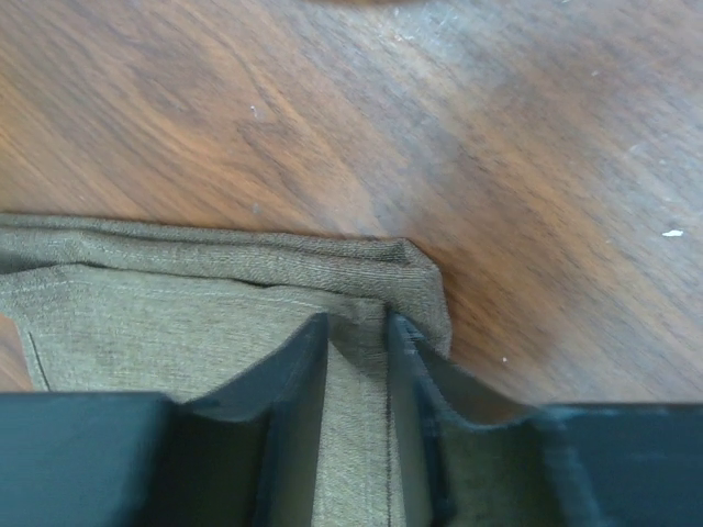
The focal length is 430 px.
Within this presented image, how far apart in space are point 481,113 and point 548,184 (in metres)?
0.028

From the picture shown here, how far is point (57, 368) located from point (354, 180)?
0.202m

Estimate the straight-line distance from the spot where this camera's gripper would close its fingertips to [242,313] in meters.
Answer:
0.050

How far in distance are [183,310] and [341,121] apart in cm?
10.2

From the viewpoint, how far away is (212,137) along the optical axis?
0.524 ft

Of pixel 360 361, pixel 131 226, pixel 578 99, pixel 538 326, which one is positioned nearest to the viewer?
pixel 578 99

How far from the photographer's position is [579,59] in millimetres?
111

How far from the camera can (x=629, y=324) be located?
4.97 inches

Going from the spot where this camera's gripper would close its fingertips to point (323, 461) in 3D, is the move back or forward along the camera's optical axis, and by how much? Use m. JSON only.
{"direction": "forward", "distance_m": 0.030}

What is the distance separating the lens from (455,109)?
4.95 inches

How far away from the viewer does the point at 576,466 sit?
1.20 inches

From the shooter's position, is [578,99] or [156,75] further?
[156,75]

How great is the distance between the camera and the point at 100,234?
0.186m

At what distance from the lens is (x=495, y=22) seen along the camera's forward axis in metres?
0.115

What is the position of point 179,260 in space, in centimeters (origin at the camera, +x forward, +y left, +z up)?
(16.9, 7.1, 0.4)

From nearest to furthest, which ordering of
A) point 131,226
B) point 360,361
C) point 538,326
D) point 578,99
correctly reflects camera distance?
point 578,99 → point 538,326 → point 360,361 → point 131,226

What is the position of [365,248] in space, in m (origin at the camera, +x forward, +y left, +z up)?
(0.147, -0.002, 0.007)

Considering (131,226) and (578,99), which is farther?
(131,226)

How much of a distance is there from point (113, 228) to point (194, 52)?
0.274 feet

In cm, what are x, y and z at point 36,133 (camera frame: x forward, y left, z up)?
(19.4, 14.7, 6.2)

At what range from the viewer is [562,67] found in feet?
0.370

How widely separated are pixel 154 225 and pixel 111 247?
0.068 feet

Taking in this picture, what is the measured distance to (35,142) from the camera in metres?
0.196

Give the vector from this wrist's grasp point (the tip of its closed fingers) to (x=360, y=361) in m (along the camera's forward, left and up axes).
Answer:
(0.008, -0.002, -0.015)

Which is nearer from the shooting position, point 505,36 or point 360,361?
point 505,36

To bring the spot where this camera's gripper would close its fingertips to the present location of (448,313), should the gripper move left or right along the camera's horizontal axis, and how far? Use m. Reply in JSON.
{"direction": "right", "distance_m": 0.031}

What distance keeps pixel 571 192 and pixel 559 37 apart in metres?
0.041
